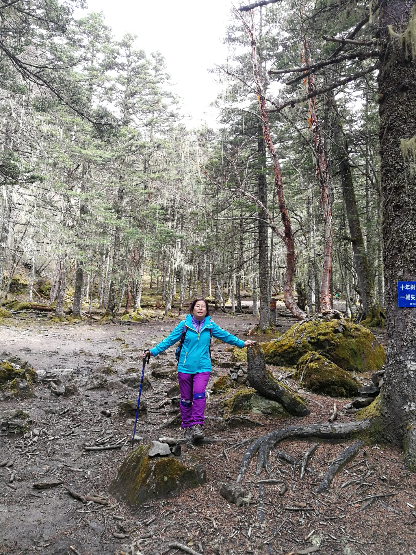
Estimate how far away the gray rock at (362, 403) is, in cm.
427.7
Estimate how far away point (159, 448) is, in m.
3.451
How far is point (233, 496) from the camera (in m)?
2.922
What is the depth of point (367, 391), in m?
4.355
